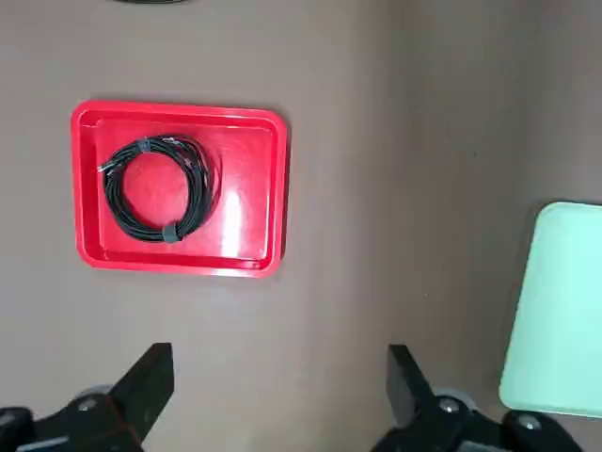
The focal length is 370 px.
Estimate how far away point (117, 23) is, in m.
0.561
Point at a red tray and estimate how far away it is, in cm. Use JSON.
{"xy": [253, 189], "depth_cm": 60.6}
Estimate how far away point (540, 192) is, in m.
0.599
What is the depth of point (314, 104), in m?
0.579
